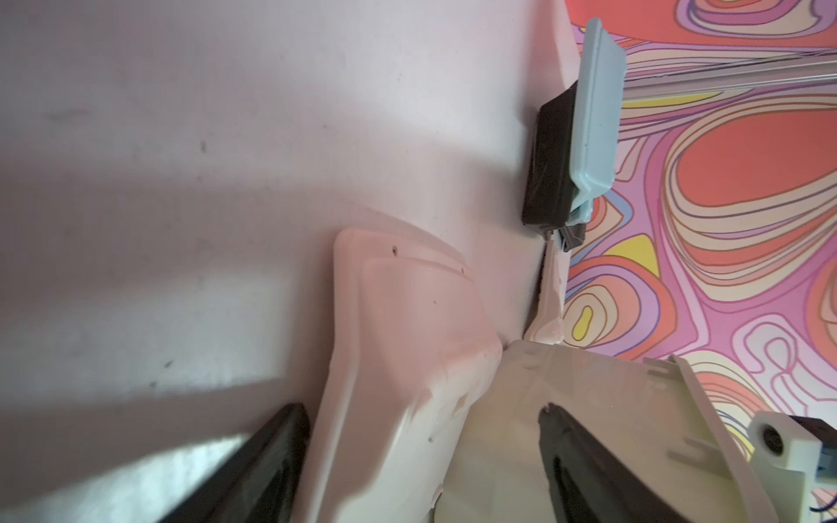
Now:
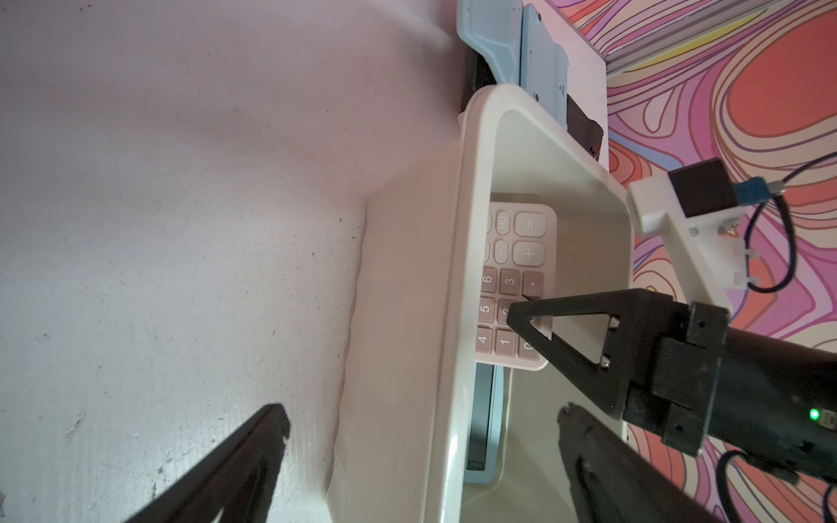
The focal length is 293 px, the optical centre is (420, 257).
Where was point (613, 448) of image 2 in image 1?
on the gripper
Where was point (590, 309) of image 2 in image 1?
moved
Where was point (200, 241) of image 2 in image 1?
out of view
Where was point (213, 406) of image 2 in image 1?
out of view
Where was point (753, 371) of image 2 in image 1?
moved
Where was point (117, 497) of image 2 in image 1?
out of view
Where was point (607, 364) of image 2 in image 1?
moved
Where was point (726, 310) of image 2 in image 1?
moved
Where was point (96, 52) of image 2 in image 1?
[196, 448]
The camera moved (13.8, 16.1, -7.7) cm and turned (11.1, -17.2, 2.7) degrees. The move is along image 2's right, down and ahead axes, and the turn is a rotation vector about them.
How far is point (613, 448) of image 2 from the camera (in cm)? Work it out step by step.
Match in image 1: it moves with the camera, so can't triangulate
Depth by eye ≈ 7.4 cm
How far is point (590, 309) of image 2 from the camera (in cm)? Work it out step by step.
Match in image 1: it moved, so can't triangulate
Depth by eye ≈ 18.2 cm
